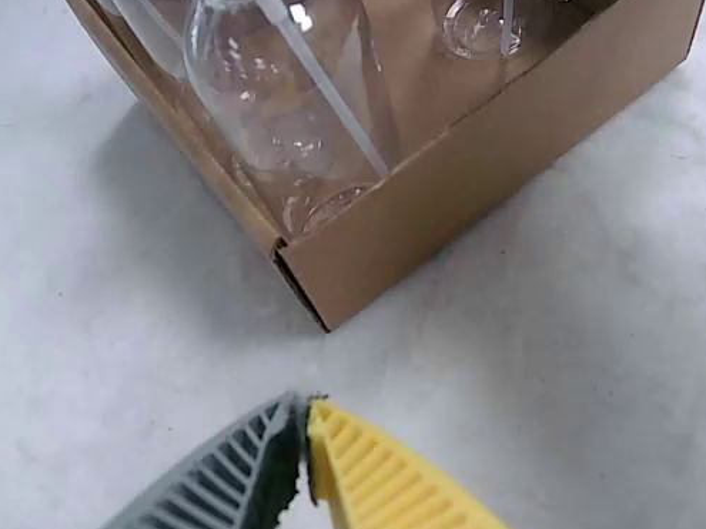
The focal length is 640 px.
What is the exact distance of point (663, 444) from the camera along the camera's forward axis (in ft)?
0.543

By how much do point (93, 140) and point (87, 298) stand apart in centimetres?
8.7

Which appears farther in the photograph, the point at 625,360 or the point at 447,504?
the point at 625,360

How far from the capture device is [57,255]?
10.76 inches

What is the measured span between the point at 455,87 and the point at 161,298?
0.454ft

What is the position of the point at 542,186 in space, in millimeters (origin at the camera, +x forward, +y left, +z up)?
(216, -63, 26)

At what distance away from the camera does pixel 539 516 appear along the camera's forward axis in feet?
0.546

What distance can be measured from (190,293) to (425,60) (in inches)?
5.17

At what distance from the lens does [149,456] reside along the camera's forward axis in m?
0.211

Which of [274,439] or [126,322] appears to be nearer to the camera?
[274,439]

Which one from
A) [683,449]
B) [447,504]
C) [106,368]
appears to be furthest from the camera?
[106,368]

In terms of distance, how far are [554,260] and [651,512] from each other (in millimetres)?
75

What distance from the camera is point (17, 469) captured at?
225mm

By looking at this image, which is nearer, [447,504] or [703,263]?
[447,504]

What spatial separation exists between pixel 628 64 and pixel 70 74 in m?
0.262

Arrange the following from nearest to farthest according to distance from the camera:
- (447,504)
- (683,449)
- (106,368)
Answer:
(447,504)
(683,449)
(106,368)

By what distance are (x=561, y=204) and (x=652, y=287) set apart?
3.9 centimetres

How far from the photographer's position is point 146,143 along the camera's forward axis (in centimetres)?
29.1

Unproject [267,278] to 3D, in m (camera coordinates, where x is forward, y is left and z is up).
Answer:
(0.235, 0.031, -0.005)

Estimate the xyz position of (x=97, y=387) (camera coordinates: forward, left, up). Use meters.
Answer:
(0.233, 0.093, -0.045)

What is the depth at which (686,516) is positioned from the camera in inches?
6.15

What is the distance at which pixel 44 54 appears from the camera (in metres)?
0.344

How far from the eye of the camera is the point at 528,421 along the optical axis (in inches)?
7.04
